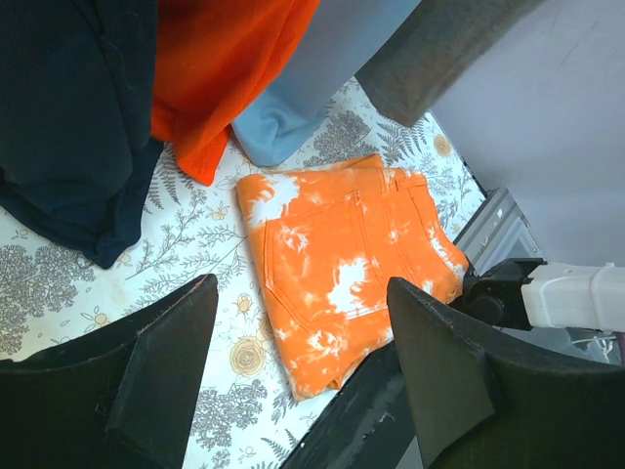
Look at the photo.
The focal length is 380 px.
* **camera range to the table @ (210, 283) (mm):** 141
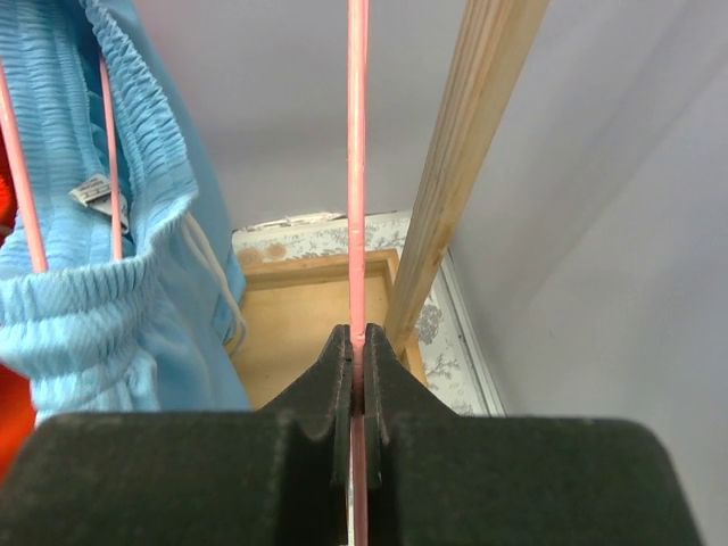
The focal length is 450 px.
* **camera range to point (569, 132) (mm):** 370
